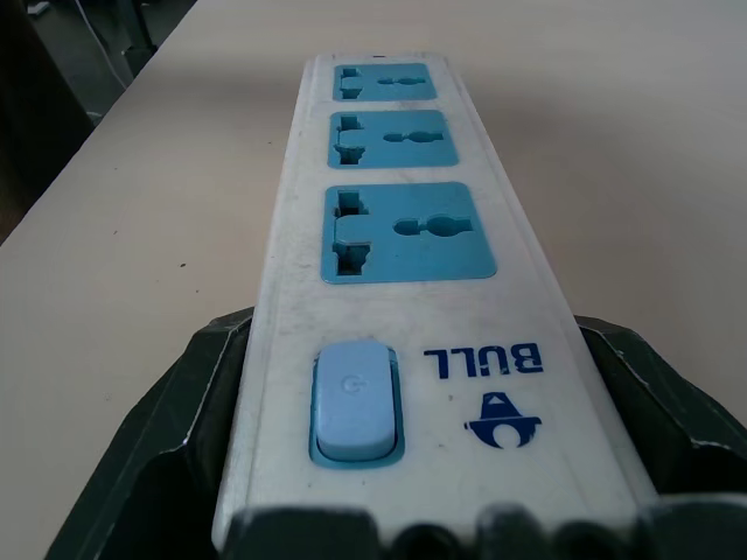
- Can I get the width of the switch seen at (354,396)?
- 1.1 cm
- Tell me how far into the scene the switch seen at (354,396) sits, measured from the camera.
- 6.4 cm
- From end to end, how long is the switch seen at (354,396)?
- 1.7 cm
